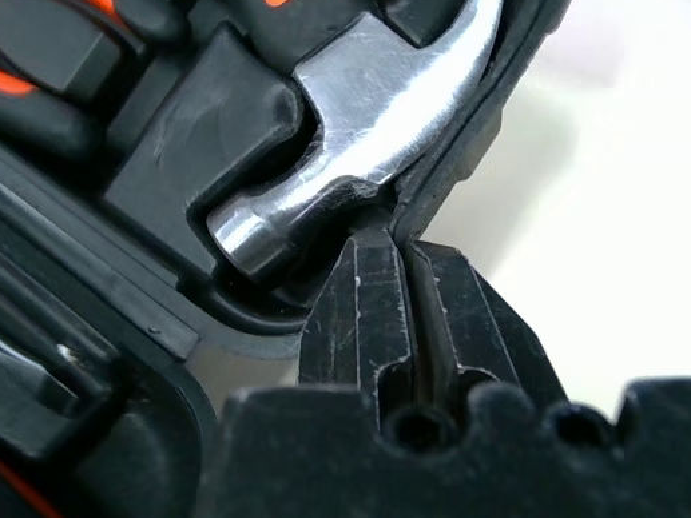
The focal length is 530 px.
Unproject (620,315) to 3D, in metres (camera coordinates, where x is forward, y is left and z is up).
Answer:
(0.168, -0.089, -0.018)

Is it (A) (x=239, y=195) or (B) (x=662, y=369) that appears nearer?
(A) (x=239, y=195)

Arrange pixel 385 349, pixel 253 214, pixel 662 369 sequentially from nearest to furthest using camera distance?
pixel 385 349, pixel 253 214, pixel 662 369

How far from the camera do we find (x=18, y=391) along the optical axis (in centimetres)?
12.1

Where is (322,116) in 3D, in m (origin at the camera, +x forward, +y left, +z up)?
(0.124, 0.005, 0.034)

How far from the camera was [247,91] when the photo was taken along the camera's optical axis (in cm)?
12.5

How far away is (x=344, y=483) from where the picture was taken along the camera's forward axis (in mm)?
53

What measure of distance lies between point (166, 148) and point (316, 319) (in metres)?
0.072

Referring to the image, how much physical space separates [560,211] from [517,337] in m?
0.126

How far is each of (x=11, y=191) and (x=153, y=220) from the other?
3.8cm

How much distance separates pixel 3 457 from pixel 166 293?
48mm

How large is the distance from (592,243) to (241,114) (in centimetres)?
12.7

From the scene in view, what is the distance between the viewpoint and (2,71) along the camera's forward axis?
14.0 centimetres

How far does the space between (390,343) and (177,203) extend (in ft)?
0.258

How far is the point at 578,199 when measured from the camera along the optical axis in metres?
0.189

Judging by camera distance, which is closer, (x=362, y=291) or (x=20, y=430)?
(x=362, y=291)

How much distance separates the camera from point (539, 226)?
181 mm

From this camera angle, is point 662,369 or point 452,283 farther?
point 662,369

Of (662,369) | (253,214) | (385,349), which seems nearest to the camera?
(385,349)

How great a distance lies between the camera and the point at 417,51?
118mm

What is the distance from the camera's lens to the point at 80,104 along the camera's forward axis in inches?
5.50

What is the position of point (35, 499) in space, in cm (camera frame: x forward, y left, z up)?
(11.3, 6.4, -5.0)

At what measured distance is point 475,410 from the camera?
0.198 ft
